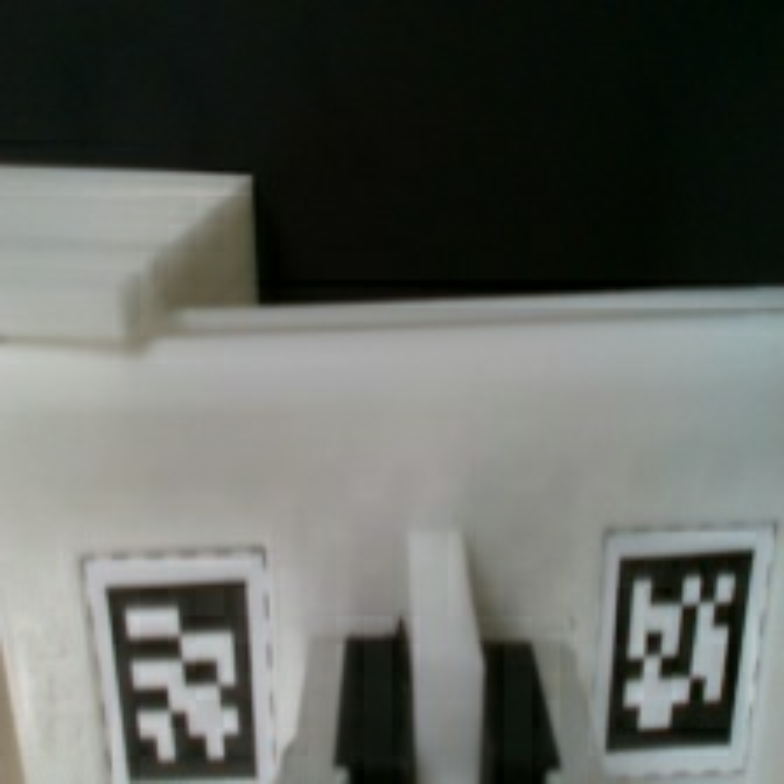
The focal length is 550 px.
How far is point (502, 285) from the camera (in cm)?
12.9
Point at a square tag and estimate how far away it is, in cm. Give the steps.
Pixel: (183, 642)
Edges: (100, 673), (271, 666)
Size in pixels = √((271 − 100)² + (673 − 666)²) = 171 px
Real size ≈ 2.4 cm
Distance from the camera = focal length × real size ÷ size in pixels = 550 × 2.4 ÷ 171 = 7.7 cm
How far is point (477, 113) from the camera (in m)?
0.121
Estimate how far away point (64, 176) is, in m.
0.124
